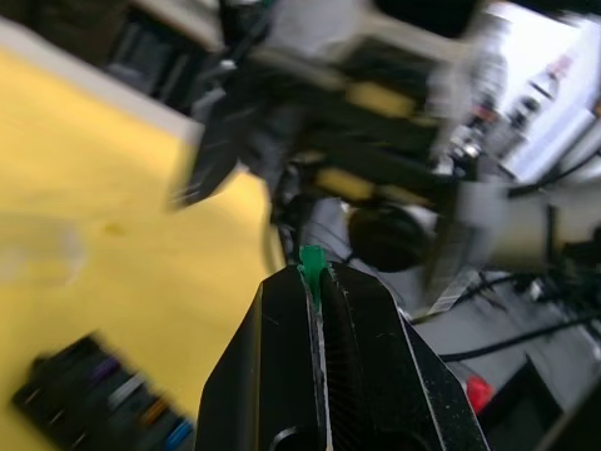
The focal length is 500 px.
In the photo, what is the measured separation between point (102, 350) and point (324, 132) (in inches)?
5.81

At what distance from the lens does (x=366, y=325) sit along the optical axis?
0.071m

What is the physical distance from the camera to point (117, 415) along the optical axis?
0.686 feet

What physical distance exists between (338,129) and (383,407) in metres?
0.143

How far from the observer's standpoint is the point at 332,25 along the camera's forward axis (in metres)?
0.176

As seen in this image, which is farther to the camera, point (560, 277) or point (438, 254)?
point (560, 277)

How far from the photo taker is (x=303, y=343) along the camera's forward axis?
0.068 metres

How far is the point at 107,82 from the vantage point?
656 mm

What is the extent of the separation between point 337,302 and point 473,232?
0.108 metres

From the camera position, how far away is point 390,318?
73 millimetres

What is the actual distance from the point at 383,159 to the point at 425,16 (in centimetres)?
5.1

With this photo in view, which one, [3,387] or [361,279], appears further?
[3,387]

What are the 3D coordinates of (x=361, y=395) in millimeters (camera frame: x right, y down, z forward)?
(7, 21, 62)

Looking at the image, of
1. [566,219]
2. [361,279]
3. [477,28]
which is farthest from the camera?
[566,219]

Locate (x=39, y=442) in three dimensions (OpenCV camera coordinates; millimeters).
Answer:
(-114, 95, 209)

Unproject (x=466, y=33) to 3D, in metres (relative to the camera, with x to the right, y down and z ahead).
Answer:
(0.054, -0.063, 0.171)

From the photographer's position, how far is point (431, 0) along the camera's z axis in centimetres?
17.0

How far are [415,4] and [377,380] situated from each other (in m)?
0.145

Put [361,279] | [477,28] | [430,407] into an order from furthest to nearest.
[477,28] > [361,279] > [430,407]

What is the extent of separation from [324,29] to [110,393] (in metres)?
0.175

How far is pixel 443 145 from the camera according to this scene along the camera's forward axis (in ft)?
0.619

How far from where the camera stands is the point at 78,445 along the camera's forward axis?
0.662ft

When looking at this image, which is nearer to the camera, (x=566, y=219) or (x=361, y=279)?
(x=361, y=279)
